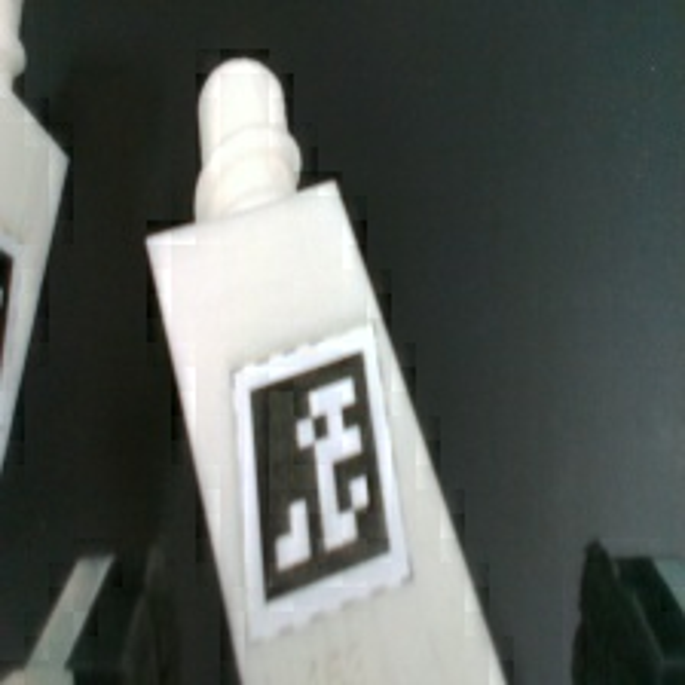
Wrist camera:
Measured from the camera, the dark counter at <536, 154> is 13.9 centimeters away.
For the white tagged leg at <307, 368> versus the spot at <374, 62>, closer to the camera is the white tagged leg at <307, 368>.
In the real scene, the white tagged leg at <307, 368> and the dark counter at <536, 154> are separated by 8.9 centimeters, point to point.
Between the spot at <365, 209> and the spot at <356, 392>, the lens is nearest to the spot at <356, 392>.
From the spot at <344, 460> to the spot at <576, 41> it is 11.9 centimeters.
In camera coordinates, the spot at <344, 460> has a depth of 7.8 centimeters.
